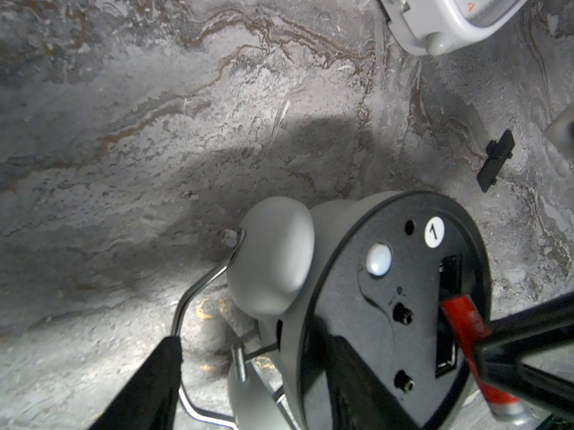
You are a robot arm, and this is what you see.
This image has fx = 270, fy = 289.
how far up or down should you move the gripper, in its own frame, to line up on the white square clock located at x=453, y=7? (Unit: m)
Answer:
up by 0.107m
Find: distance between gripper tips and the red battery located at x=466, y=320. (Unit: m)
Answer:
0.102m
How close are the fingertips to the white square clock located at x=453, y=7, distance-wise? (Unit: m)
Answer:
0.176m
